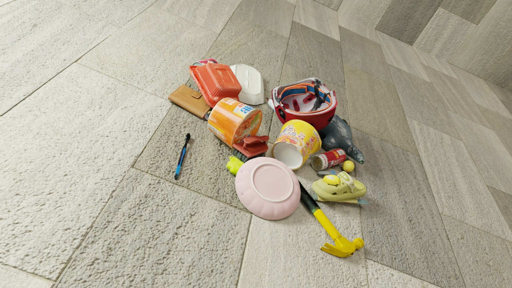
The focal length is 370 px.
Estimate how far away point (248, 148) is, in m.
1.073
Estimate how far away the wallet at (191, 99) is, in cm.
122.5
